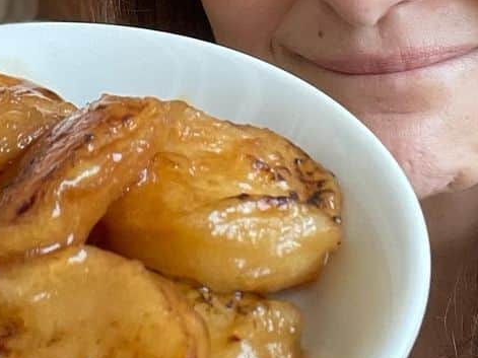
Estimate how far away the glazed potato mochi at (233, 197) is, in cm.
29.3
